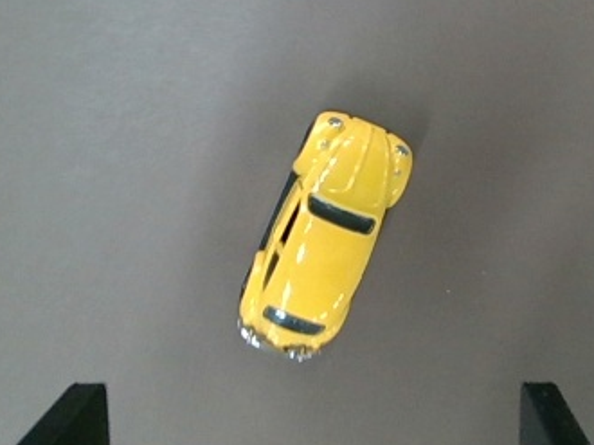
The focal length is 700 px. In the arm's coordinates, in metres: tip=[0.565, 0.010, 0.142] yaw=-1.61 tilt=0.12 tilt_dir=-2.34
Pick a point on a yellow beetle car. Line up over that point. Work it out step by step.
Yellow beetle car: pixel (348, 179)
Spot straight below the gripper: (307, 235)
Offset right in the picture ≈ 0.017 m
Offset up in the picture ≈ 0.022 m
Picture right, in the arm's axes = (cos(yaw), sin(yaw)) = (cos(-1.61), sin(-1.61)) = (-0.039, -0.999)
Picture up, in the arm's axes = (-sin(yaw), cos(yaw)) = (0.999, -0.039)
Move = offset right · picture right + offset up · picture up = 0.017 · (-0.039, -0.999) + 0.022 · (0.999, -0.039) = (0.021, -0.018) m
Target = tip + move = (0.565, 0.010) + (0.021, -0.018) = (0.586, -0.008) m
Length of the move = √(0.021² + (-0.018)²) = 0.028 m
Already lined up (within 0.02 m)? 0.028 ≥ 0.02, so no
